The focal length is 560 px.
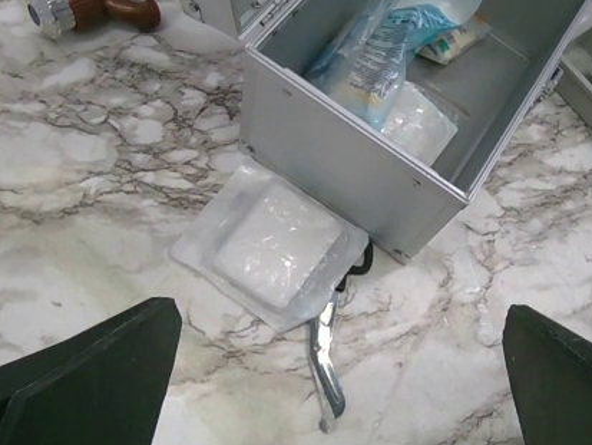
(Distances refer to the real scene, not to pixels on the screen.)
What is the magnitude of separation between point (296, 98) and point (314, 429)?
215 mm

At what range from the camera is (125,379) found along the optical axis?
0.12m

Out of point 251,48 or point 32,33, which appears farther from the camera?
point 32,33

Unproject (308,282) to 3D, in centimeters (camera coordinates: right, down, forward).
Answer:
(1.0, 4.2, 39.6)

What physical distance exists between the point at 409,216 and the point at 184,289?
16.2 cm

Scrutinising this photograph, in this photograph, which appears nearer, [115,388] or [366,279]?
[115,388]

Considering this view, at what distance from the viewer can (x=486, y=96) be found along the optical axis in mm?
486

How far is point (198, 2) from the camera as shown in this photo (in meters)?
0.32

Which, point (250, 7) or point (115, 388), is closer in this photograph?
point (115, 388)

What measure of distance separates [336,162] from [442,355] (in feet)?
0.53

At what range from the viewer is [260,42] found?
1.097ft

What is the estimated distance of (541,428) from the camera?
0.359 ft

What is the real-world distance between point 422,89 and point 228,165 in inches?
6.97

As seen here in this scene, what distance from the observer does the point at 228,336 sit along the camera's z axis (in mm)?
388

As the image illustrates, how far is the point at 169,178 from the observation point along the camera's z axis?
425mm

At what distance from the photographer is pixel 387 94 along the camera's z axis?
0.41m

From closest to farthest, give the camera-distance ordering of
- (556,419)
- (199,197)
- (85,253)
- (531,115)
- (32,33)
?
(556,419), (85,253), (199,197), (32,33), (531,115)

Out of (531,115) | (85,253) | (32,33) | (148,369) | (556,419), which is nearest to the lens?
(556,419)

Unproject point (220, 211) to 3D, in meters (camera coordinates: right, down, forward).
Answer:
(-0.054, -0.007, 0.419)

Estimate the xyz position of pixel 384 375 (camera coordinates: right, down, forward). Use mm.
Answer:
(63, 108, 390)

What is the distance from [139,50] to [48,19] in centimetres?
6.5

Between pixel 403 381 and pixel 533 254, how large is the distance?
155 mm

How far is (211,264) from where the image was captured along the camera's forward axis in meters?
0.41
